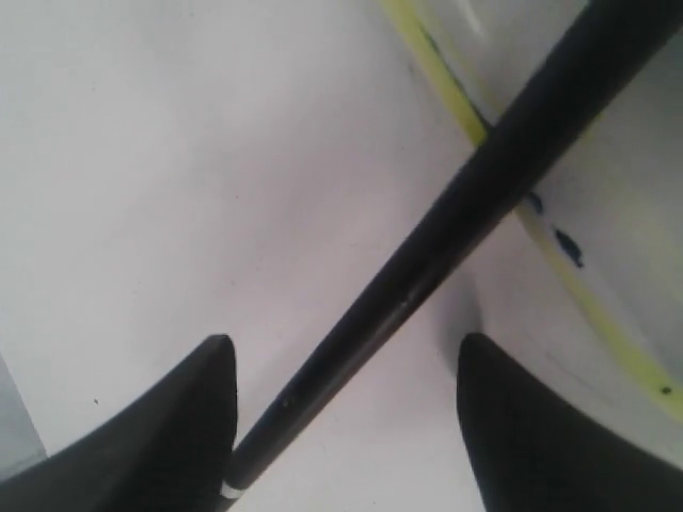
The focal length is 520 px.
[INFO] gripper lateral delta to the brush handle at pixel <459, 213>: 0.019 m to the right
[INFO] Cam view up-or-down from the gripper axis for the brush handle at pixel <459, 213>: up
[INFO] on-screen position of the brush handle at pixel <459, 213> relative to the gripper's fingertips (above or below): above
